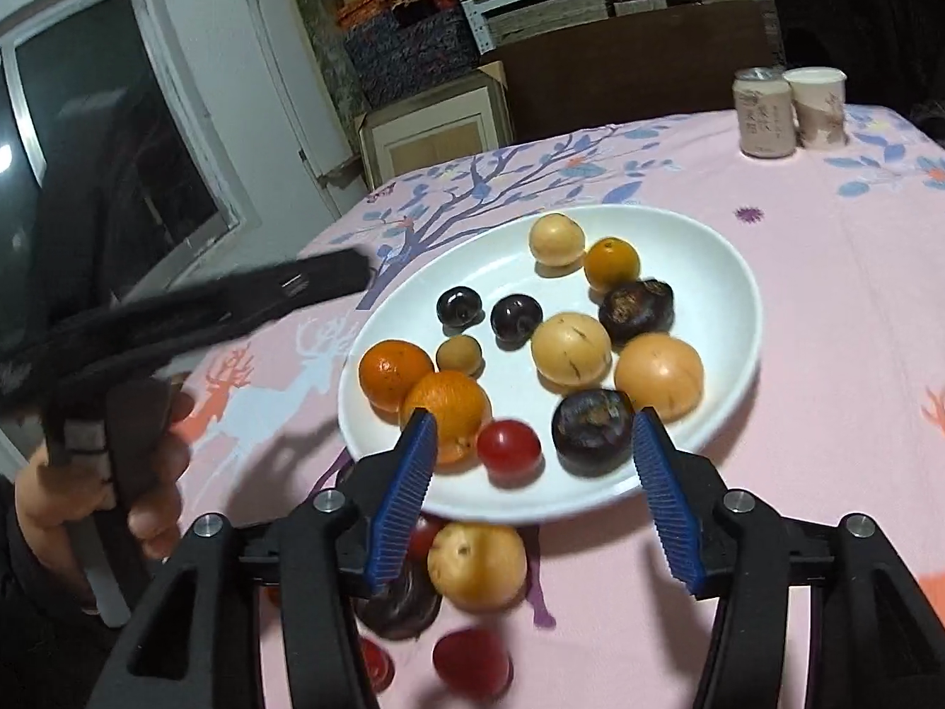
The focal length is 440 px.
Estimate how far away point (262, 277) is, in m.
0.121
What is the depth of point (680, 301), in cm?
26.2
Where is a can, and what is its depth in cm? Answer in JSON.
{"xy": [764, 103], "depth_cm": 36.4}
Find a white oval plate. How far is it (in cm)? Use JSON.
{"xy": [685, 254], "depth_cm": 27.7}
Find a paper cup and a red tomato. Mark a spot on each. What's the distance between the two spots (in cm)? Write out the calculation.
Paper cup: at (818, 88), depth ≈ 33.7 cm
Red tomato: at (508, 445), depth ≈ 18.6 cm
Offset across the image ≈ 41.6 cm
Depth offset = 33.7 − 18.6 = 15.1 cm
Straight-line distance = √(offset across the image² + depth offset²) = √(41.6² + 15.1²) = 44.3 cm
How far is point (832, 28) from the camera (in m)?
0.768
